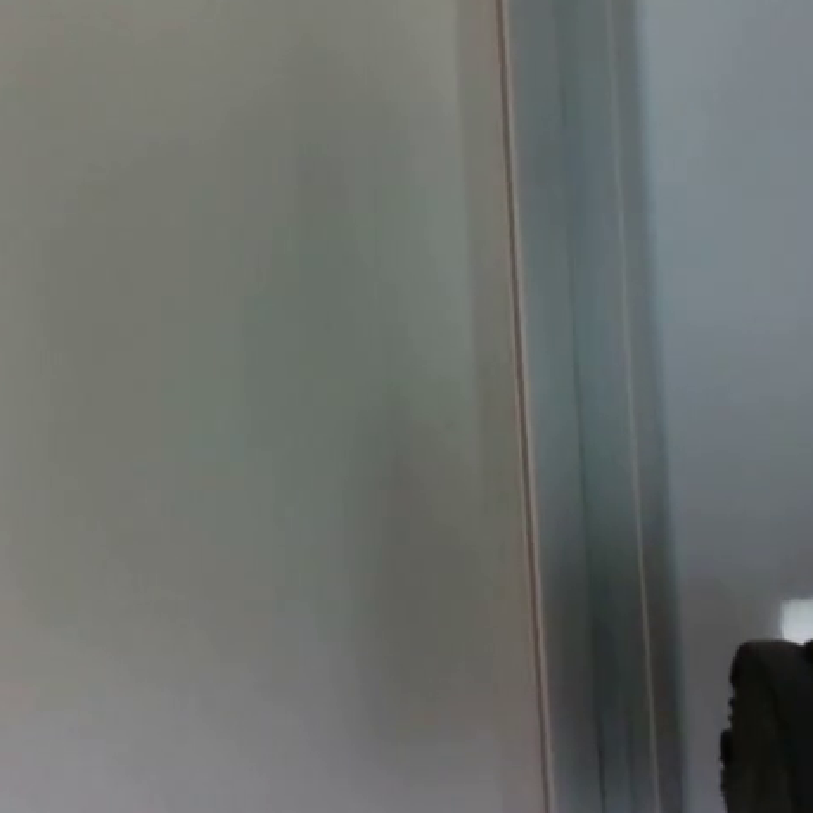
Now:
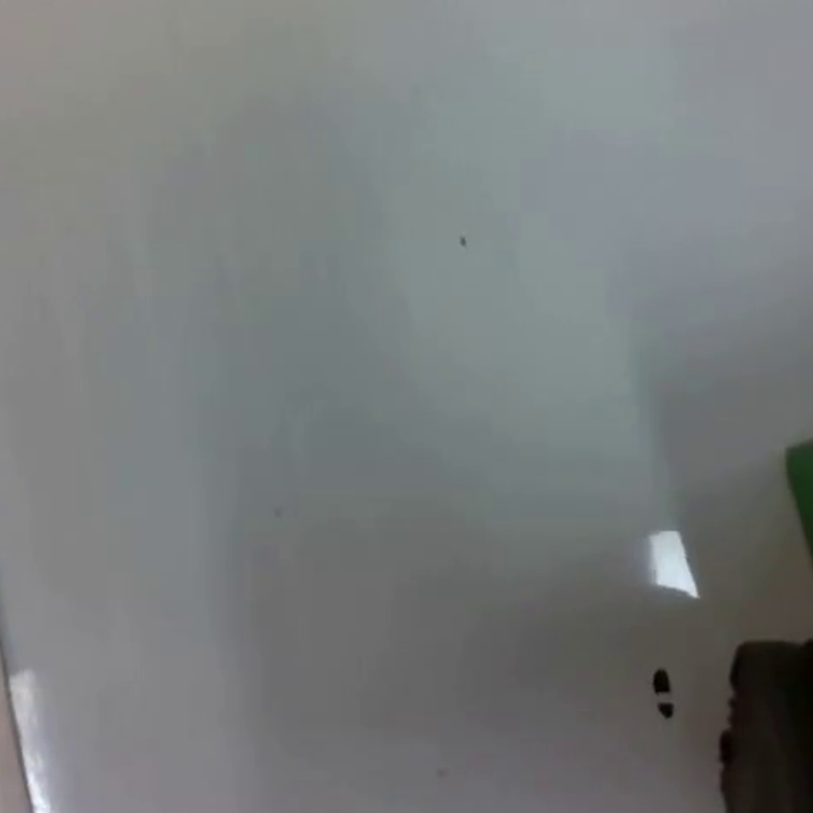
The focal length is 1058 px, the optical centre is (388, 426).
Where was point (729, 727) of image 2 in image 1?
on the gripper
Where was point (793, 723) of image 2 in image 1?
on the gripper
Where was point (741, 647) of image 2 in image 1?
on the gripper
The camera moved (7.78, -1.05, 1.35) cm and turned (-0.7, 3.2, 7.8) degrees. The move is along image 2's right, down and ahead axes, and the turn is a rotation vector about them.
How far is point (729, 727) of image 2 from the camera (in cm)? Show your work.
Match in image 1: it moves with the camera, so can't triangulate
Depth by eye ~ 12.3 cm
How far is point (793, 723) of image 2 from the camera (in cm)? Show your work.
Match in image 1: it moves with the camera, so can't triangulate
Depth by eye ~ 9.8 cm
